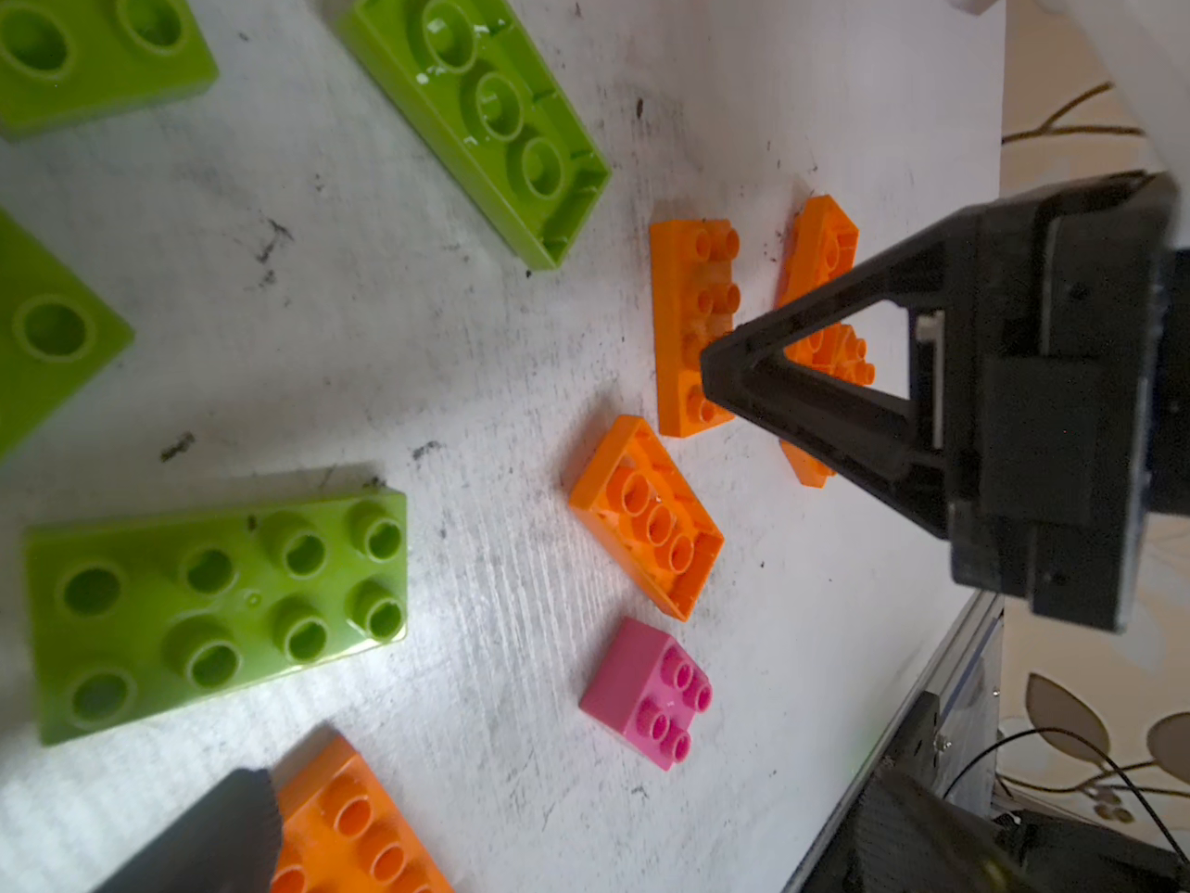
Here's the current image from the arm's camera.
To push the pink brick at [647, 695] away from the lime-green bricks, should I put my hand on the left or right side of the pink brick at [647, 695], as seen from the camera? left
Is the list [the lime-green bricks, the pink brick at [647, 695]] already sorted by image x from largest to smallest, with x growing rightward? no
